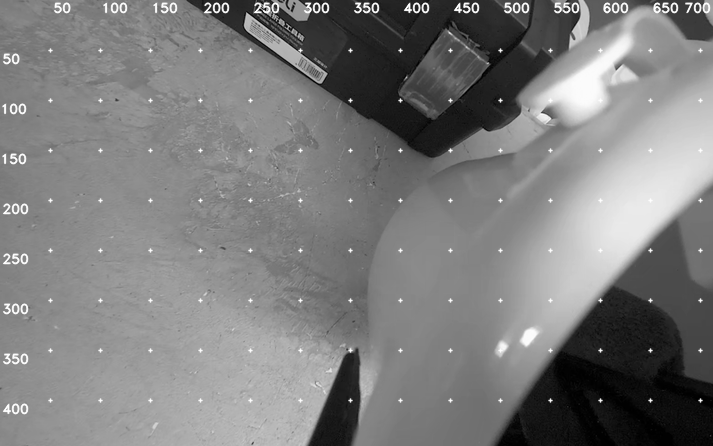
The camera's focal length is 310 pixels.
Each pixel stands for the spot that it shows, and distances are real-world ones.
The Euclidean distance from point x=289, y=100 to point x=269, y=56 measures 0.050 metres.
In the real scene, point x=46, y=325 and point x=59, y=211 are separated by 0.067 metres, point to point.
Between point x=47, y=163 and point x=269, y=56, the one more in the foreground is point x=47, y=163.
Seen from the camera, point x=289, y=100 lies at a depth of 0.308 metres.
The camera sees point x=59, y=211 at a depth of 0.219 metres.
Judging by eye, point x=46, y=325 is 0.204 metres from the camera.
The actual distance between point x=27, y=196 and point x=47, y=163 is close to 0.023 metres.
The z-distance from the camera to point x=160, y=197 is 0.243 metres.
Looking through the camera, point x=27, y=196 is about 0.214 metres away.
